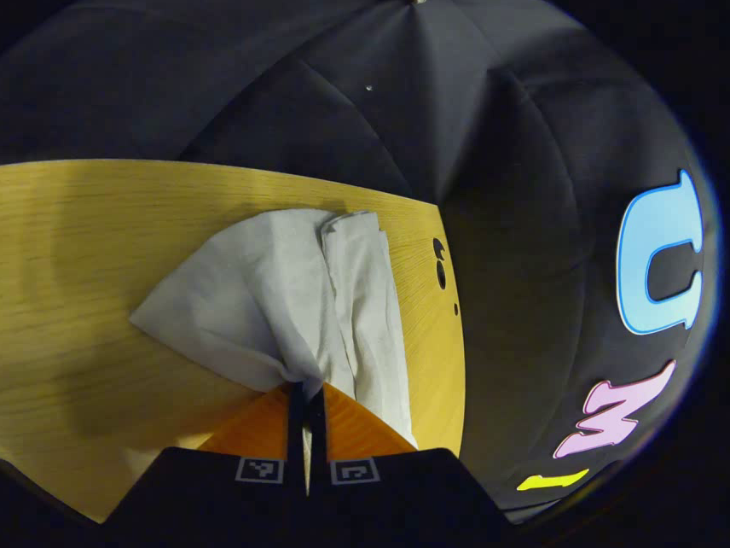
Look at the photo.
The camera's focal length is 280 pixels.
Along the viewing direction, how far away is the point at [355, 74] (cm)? 35.3
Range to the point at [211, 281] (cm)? 9.9
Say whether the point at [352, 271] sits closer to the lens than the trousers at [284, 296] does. no
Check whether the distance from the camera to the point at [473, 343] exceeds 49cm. yes
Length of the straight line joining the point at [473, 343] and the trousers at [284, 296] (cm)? 62.2
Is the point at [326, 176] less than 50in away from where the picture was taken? yes
